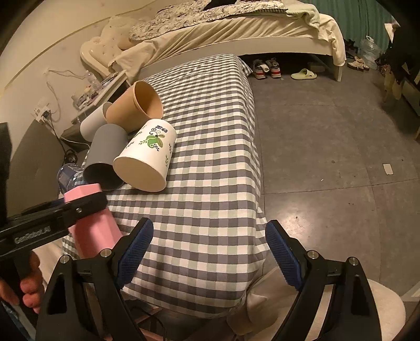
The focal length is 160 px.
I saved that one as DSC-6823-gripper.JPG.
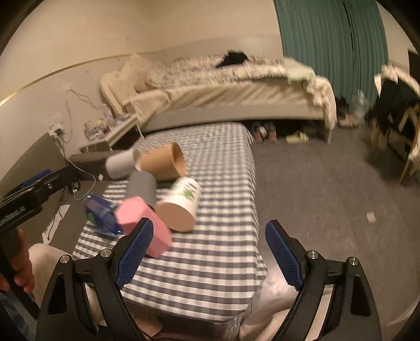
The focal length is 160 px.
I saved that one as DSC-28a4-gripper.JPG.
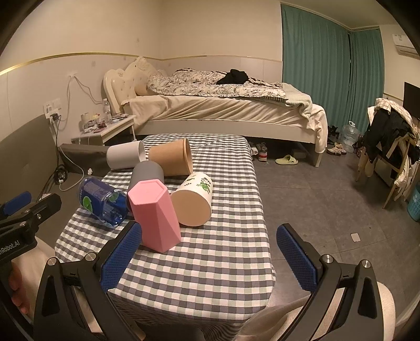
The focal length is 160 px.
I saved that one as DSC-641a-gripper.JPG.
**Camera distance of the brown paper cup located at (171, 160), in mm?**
328mm

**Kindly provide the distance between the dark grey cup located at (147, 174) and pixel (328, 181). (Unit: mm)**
1513mm

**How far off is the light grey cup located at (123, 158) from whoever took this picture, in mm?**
374mm

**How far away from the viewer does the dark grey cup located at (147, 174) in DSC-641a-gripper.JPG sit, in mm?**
270mm

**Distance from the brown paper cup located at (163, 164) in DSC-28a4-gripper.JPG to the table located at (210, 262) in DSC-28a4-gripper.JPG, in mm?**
217mm

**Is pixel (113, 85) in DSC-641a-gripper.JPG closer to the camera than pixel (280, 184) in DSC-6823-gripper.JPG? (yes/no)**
No

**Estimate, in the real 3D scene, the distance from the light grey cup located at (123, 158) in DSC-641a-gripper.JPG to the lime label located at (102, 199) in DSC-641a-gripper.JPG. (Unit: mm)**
188mm

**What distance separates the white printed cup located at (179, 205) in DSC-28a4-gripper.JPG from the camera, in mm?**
235mm

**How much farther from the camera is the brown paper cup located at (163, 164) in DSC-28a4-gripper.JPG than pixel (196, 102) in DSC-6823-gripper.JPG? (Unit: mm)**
56mm

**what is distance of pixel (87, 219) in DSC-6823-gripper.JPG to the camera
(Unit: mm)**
125mm

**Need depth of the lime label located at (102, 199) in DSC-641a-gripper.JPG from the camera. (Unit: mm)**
214mm

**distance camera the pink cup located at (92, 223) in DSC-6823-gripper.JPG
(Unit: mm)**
127mm

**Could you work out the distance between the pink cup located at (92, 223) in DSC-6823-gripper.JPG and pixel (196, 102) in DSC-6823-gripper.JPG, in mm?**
255mm

